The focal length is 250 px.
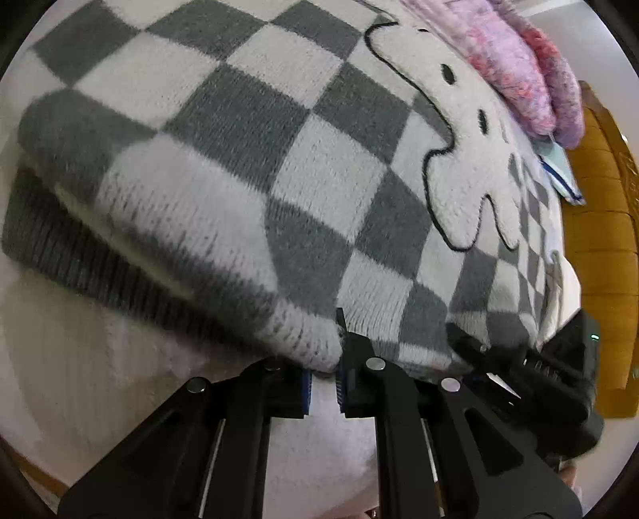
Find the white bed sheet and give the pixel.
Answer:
(100, 359)

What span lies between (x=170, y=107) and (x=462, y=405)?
0.556 feet

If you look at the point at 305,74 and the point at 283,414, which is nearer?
the point at 283,414

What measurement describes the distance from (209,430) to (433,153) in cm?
21.6

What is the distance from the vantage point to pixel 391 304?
140mm

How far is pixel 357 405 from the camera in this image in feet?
0.238

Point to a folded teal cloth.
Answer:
(559, 172)

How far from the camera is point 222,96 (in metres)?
0.095

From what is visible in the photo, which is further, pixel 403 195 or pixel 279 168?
pixel 403 195

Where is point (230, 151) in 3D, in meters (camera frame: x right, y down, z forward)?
(-0.039, -0.047, 0.096)

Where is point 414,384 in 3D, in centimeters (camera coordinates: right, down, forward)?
(3.3, 4.4, 7.3)

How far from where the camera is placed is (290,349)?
9.1 centimetres

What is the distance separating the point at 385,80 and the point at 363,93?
33 mm

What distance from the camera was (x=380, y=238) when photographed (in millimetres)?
140

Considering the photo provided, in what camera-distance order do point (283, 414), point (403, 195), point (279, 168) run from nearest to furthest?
point (283, 414) < point (279, 168) < point (403, 195)

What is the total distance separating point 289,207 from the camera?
0.113 metres

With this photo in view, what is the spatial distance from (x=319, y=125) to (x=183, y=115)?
72mm

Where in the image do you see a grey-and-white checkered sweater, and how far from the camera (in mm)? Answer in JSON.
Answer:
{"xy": [248, 120], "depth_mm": 101}

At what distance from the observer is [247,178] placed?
10.1 cm

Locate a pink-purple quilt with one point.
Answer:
[531, 68]

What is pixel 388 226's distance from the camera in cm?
14.3
